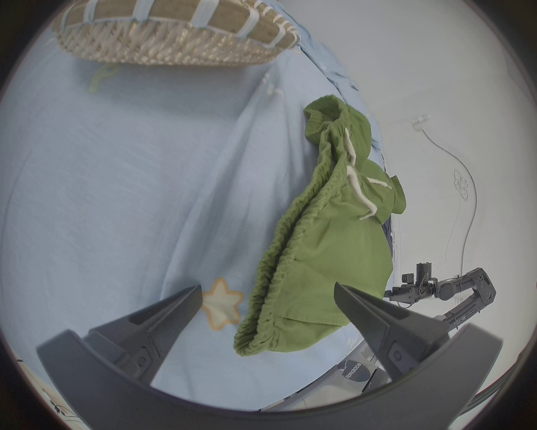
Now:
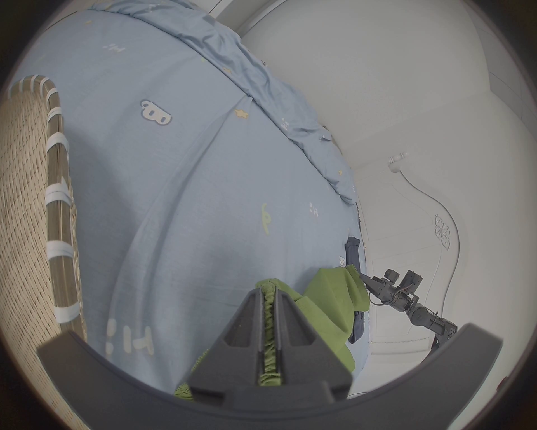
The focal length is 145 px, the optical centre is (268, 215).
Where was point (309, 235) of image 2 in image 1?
hidden
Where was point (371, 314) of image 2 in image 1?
[396, 257]
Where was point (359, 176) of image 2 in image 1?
[384, 134]
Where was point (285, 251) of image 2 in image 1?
hidden
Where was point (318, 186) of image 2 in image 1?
hidden
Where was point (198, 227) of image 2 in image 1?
[296, 81]
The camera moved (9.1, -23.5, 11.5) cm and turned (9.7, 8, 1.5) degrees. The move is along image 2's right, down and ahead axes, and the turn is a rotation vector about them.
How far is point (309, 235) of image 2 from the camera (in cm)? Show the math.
Same point in image 1: hidden, so can't triangulate
Estimated depth ≈ 33.3 cm
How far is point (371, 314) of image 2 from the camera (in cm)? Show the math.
Same point in image 1: (396, 257)
Lens distortion: too large to triangulate
Estimated depth ≈ 66.3 cm
